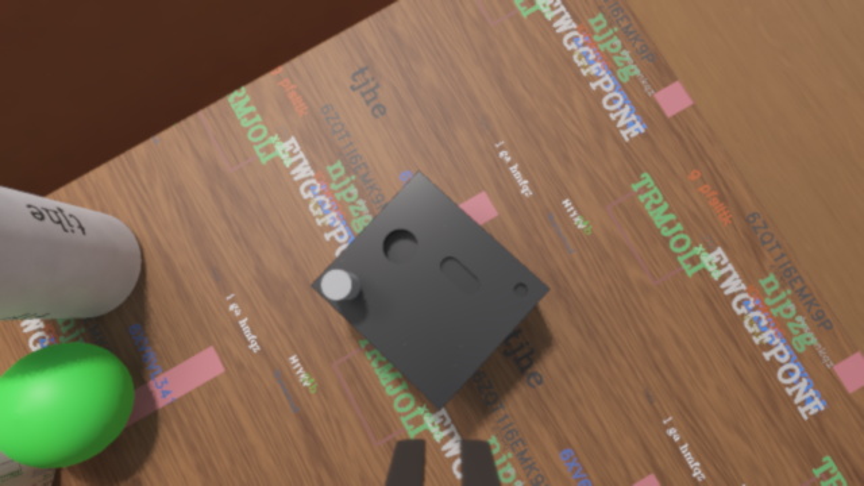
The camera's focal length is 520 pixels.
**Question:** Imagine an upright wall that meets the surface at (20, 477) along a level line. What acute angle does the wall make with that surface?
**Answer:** 0 degrees

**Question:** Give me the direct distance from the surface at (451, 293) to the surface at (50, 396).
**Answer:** 21 centimeters

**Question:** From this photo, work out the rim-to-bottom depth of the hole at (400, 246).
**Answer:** 1 centimeter

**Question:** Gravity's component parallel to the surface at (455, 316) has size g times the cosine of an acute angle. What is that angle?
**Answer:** 90 degrees

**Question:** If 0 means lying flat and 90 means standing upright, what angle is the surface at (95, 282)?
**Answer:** 90 degrees

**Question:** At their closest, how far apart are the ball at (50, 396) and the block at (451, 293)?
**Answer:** 12 centimeters

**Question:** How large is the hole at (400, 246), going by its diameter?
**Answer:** 2 centimeters

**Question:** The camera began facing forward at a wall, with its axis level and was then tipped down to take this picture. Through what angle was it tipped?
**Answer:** 83 degrees

